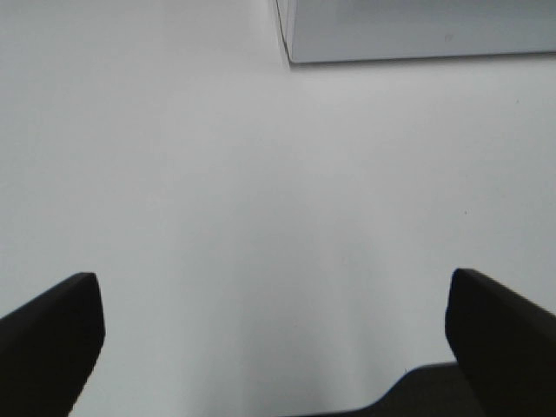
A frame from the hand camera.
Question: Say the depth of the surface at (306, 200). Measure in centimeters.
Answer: Around 38.3 centimeters.

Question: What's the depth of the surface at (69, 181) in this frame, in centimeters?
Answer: Somewhere near 38.3 centimeters.

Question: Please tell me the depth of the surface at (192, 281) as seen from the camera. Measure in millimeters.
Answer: The surface at (192, 281) sits about 339 millimeters away.

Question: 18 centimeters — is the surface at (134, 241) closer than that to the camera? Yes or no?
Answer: No

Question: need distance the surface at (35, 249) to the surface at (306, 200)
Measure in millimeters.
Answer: ~226 millimeters

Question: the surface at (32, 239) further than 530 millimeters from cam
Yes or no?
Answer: No

